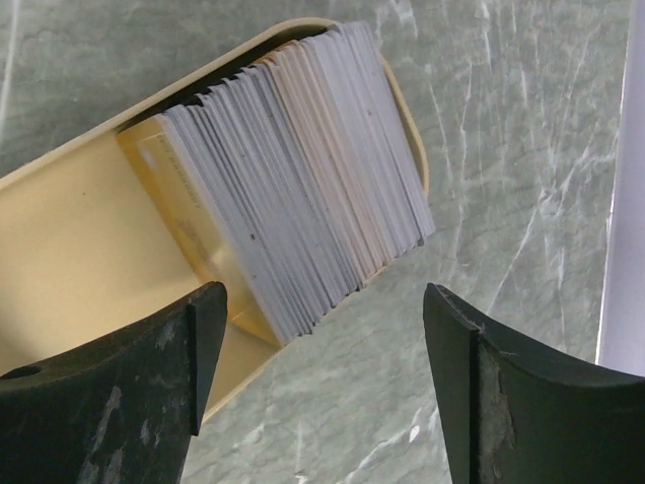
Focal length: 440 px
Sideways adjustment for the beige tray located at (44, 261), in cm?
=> 10.4 centimetres to the left.
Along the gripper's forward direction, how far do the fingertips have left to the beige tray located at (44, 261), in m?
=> 0.015 metres.
